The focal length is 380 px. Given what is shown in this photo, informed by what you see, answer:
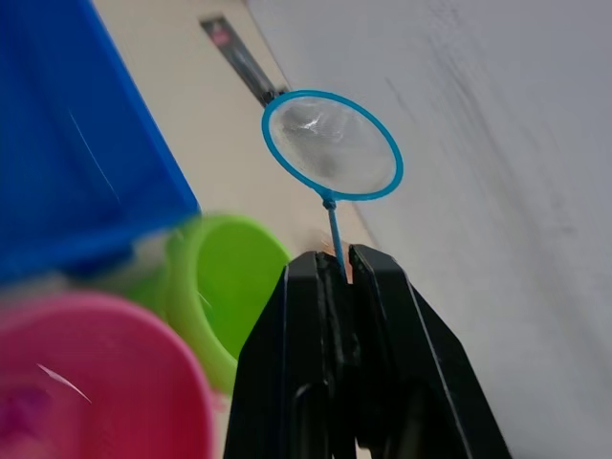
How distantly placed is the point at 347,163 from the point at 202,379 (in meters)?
0.13

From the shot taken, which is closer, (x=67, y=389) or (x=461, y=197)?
(x=67, y=389)

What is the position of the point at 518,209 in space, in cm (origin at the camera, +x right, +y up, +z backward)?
(29.8, 2.6, -52.0)

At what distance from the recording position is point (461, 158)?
1.746 feet

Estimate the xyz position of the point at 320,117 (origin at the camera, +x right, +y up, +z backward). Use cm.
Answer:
(0.8, 5.8, -19.4)

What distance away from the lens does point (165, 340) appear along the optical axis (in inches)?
7.55

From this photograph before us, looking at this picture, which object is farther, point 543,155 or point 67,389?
point 543,155

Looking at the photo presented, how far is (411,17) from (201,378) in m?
0.53

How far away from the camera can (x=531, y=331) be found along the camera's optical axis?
0.58 m

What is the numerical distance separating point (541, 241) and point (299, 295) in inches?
22.08

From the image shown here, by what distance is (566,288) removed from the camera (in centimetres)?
52.8

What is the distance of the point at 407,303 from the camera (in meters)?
0.07

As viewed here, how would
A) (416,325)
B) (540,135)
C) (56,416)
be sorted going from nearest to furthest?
(416,325)
(56,416)
(540,135)

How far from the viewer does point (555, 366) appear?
1.905 feet

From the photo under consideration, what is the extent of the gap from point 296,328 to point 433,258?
0.58 m

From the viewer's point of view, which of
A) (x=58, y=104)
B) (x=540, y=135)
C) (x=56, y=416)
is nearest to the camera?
(x=56, y=416)

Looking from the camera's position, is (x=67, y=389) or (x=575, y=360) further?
(x=575, y=360)

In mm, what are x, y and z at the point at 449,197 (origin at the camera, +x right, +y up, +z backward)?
(216, 46, -560)

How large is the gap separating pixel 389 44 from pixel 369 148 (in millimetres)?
420

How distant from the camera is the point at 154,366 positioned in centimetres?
19.7

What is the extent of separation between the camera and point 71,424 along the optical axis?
0.652 feet

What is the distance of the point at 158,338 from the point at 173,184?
0.10 m

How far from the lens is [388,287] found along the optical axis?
6.9cm
